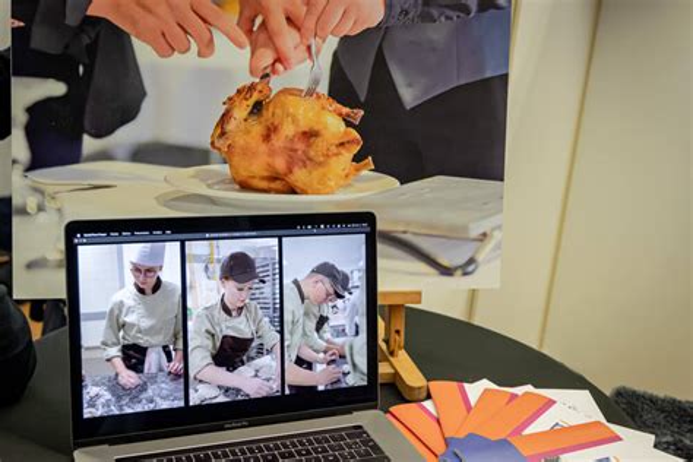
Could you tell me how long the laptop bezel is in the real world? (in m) about 0.34m
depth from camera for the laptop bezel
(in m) about 1.29m
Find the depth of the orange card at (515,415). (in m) about 1.37m
